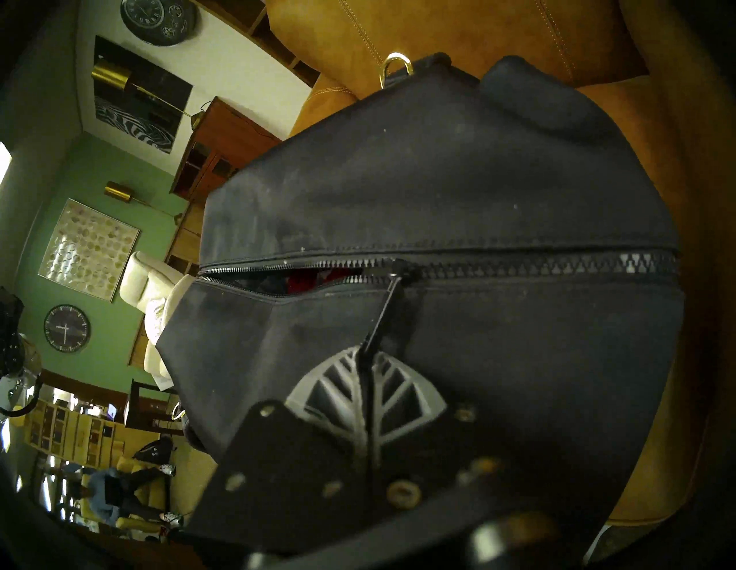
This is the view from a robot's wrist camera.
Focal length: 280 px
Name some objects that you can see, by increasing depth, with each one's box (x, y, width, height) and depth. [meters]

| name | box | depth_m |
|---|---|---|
| wooden shelf unit | [193, 0, 126, 87] | 1.222 |
| red wooden cabinet | [171, 98, 110, 105] | 2.181 |
| white leather armchair | [119, 251, 75, 140] | 2.338 |
| framed wall art | [93, 36, 99, 118] | 2.538 |
| black backpack | [133, 436, 40, 29] | 2.742 |

